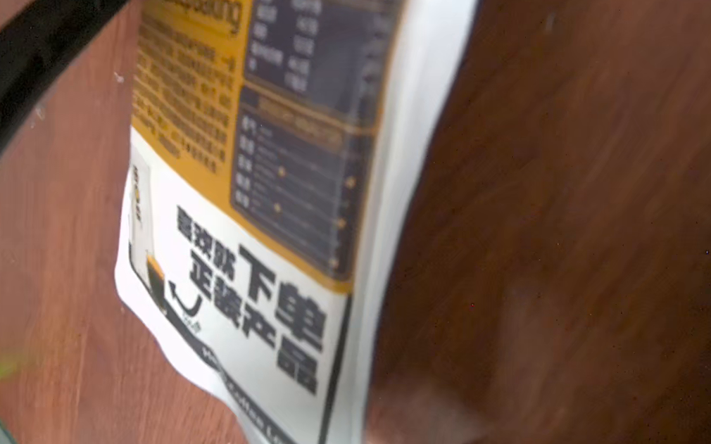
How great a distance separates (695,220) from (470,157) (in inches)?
1.20

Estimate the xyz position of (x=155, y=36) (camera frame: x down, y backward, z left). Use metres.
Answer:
(-0.038, -0.100, 0.045)

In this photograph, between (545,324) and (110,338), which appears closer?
(545,324)

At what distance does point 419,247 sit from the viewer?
0.09 m

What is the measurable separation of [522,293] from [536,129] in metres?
0.03

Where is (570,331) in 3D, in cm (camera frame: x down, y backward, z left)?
(1.6, -8.0, -3.3)

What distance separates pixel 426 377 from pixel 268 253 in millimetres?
38

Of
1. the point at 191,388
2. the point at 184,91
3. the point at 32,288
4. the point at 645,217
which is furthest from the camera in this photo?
the point at 32,288

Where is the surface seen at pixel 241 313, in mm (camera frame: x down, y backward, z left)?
(17, -93, 24)

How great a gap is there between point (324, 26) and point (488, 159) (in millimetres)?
32

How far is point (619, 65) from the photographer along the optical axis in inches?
2.74

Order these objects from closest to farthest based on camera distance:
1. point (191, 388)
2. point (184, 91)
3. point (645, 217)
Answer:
point (645, 217) → point (184, 91) → point (191, 388)

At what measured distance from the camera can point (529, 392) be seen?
0.280 feet

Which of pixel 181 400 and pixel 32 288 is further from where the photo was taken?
pixel 32 288

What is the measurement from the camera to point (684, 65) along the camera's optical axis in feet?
0.22

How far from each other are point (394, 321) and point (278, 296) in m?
0.02

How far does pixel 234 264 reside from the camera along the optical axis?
0.301 ft

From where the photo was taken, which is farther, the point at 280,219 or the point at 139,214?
the point at 139,214

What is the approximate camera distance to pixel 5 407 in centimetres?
20.2

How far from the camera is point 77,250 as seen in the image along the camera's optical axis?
14.4 centimetres

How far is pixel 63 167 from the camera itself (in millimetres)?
139

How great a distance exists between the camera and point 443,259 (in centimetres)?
8.7
